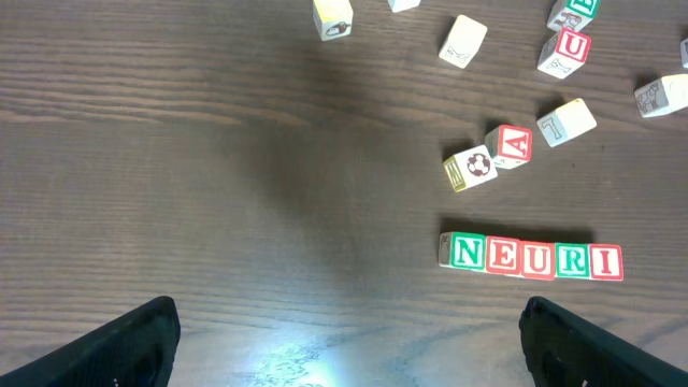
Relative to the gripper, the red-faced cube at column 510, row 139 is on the right.
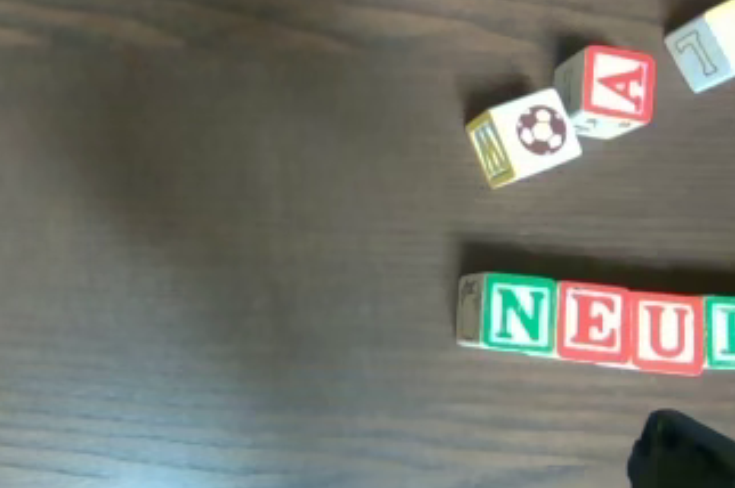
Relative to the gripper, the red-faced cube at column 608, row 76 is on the right.
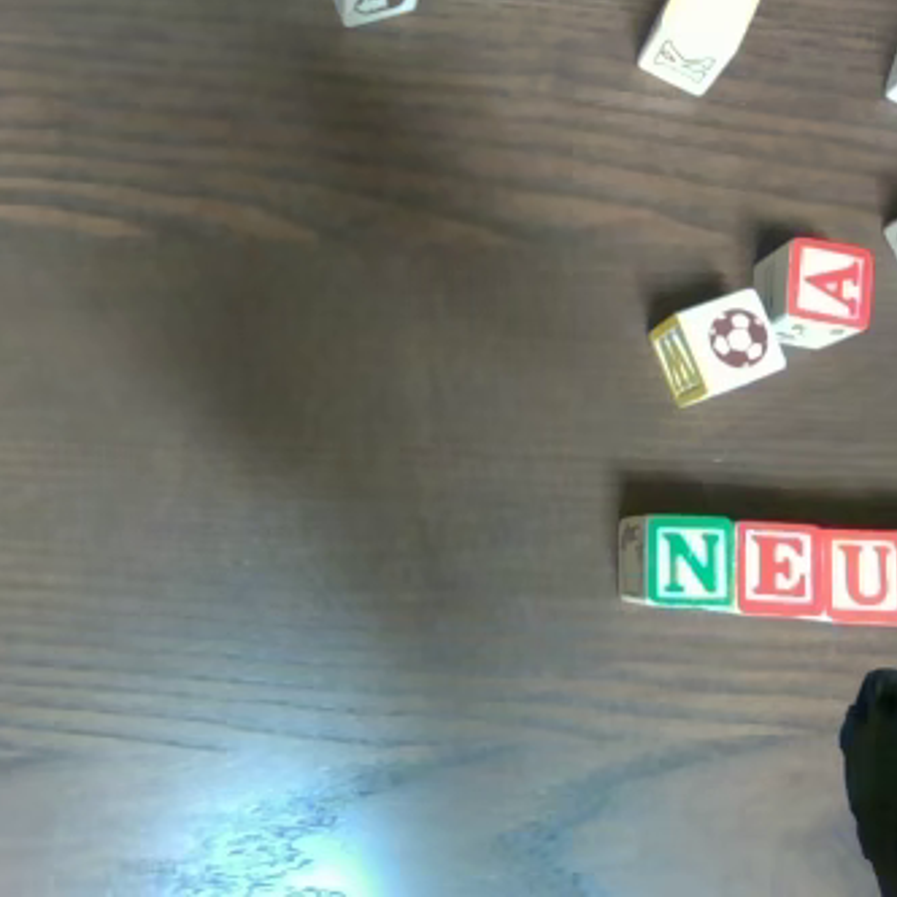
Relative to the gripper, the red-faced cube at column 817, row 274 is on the right.
